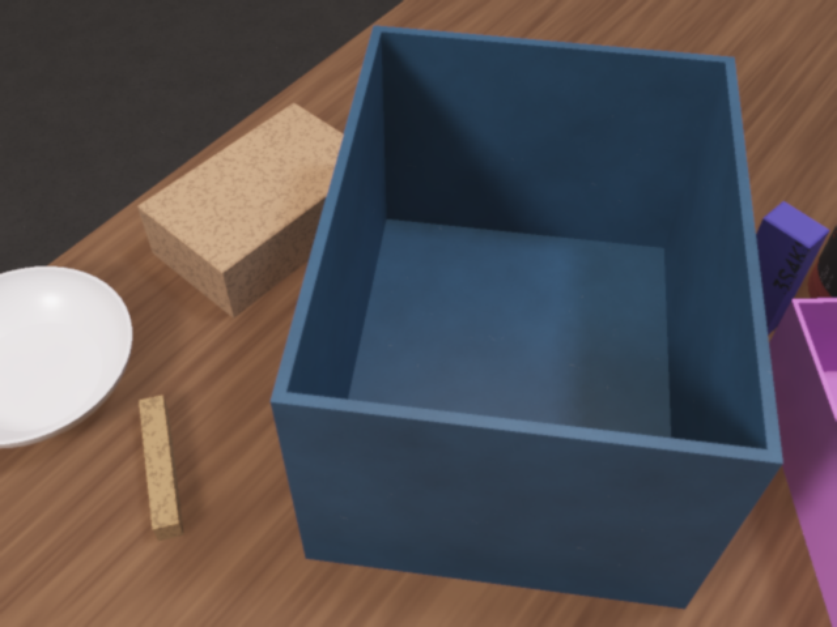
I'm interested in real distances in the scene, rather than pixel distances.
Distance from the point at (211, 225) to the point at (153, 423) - 4 in
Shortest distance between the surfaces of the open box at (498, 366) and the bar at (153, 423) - 2 in
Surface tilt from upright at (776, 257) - 0 deg
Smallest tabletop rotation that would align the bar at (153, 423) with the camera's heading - 16 deg
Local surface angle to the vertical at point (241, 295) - 0 deg
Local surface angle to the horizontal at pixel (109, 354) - 35 deg
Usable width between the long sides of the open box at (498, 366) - 6 in
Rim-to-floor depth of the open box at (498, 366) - 5 in
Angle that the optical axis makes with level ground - 52 deg
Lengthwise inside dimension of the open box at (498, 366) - 8 in
